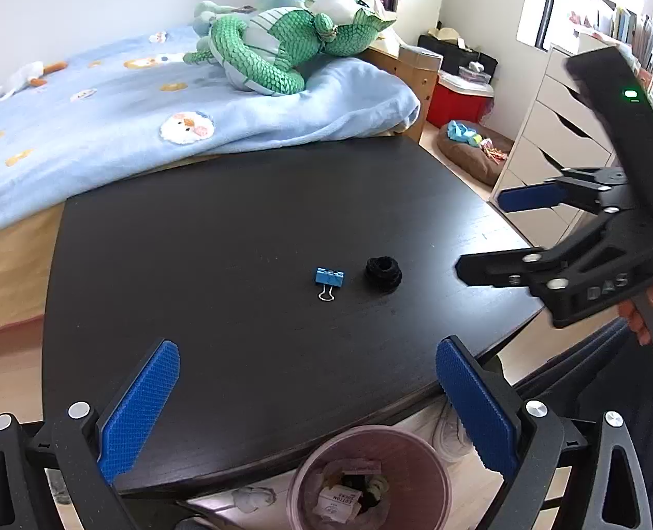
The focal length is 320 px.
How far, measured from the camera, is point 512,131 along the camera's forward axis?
1.443m

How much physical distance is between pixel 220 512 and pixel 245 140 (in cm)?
63.8

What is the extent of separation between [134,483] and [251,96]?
1.790ft

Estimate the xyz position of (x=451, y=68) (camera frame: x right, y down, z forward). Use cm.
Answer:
(67.2, -101.6, 134.1)

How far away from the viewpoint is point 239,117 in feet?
1.427

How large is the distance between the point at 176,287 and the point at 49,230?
30.8cm

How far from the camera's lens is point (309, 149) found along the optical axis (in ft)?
1.555

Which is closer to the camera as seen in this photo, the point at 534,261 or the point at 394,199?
the point at 534,261

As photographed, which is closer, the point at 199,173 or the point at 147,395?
the point at 147,395

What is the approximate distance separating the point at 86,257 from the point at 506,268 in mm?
383

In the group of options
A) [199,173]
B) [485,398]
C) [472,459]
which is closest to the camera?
[485,398]

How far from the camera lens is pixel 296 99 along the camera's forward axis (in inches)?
19.30

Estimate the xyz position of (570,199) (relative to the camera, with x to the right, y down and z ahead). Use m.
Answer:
(0.179, -0.046, 0.179)

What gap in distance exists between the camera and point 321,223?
36.2 centimetres

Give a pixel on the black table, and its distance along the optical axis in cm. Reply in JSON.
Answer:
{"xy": [211, 235], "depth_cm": 32.9}

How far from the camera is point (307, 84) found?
1.833ft

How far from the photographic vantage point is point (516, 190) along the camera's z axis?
0.212m

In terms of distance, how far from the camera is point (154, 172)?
39.6 centimetres
